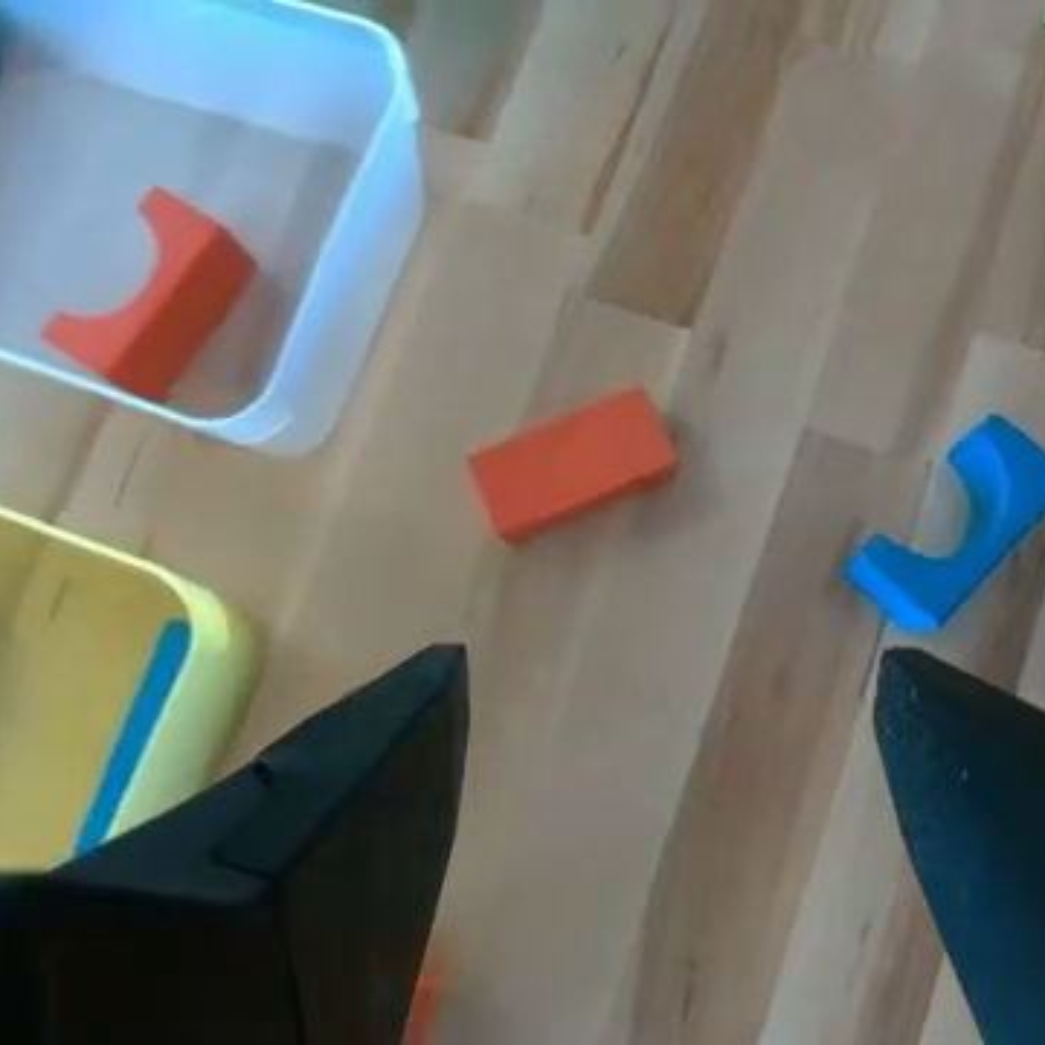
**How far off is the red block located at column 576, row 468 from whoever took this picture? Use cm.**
approximately 29.1 cm

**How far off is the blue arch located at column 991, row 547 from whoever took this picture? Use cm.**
approximately 26.7 cm

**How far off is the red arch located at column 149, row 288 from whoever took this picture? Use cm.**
approximately 29.0 cm

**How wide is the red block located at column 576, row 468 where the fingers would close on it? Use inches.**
approximately 1.2 in

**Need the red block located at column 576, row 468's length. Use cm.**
approximately 6.4 cm

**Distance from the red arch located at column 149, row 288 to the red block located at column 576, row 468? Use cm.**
approximately 14.4 cm

